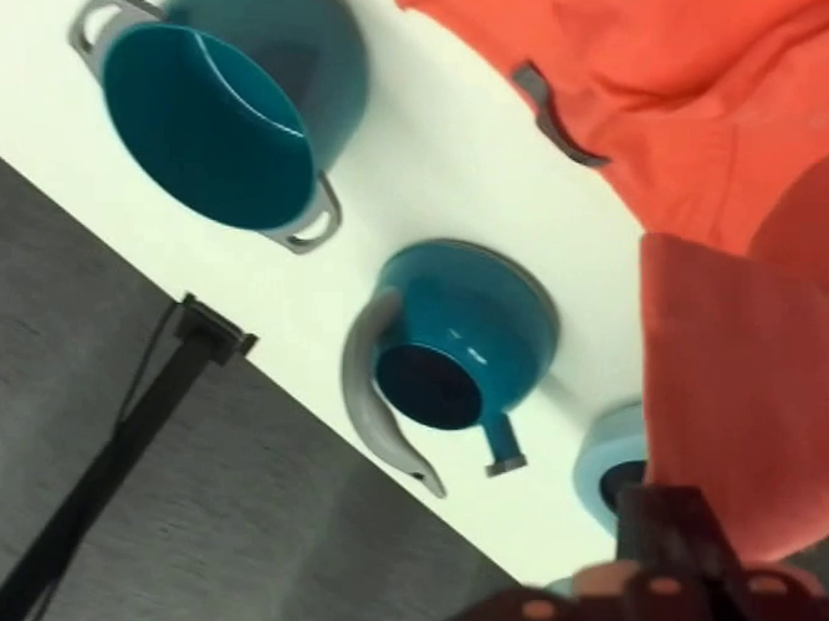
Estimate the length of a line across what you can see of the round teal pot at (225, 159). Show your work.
Physical span ≈ 12.5 cm
Edge pixels: (111, 118), (361, 118)
Apparent span = 361 − 111 = 250 px
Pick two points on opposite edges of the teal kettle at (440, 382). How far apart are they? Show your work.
Physical span ≈ 14.5 cm
Edge pixels: (415, 477), (477, 246)
Apparent span = √((477 − 415)² + (477 − 246)²) = 239 px
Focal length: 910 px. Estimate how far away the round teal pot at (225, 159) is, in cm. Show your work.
Distance from the camera = focal length × physical span ÷ apparent span = 910 × 12.5 ÷ 250 = 45.5 cm
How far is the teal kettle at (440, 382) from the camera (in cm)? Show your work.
Distance from the camera = focal length × physical span ÷ apparent span = 910 × 14.5 ÷ 239 = 55.2 cm
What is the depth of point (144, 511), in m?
0.895
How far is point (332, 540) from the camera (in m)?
1.009
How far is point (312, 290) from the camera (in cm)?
63.9
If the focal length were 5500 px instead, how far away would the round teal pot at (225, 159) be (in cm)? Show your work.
Distance from the camera = focal length × physical span ÷ apparent span = 5500 × 12.5 ÷ 250 = 275.0 cm
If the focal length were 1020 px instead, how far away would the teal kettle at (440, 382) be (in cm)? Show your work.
Distance from the camera = focal length × physical span ÷ apparent span = 1020 × 14.5 ÷ 239 = 61.9 cm
